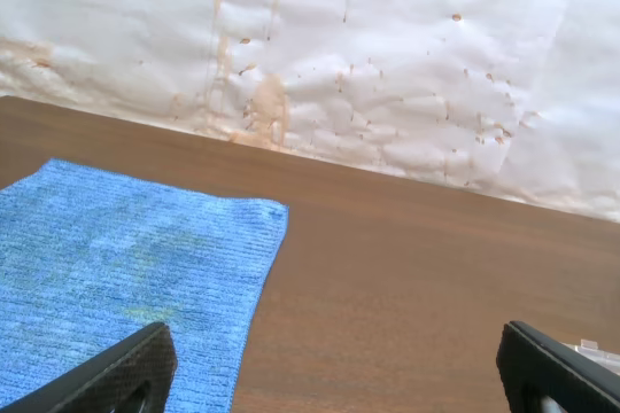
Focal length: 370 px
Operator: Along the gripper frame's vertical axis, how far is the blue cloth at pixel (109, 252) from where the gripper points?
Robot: It's 118 millimetres down in the gripper's frame.
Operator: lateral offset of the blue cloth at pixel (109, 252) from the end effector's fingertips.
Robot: Just about 217 millimetres to the left.
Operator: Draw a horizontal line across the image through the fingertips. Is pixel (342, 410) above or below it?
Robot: In the image, pixel (342, 410) is below the fingertips.
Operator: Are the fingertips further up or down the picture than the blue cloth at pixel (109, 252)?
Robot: In the picture, the fingertips appear further down.
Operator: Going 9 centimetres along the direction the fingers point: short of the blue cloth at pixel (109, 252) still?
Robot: Yes.
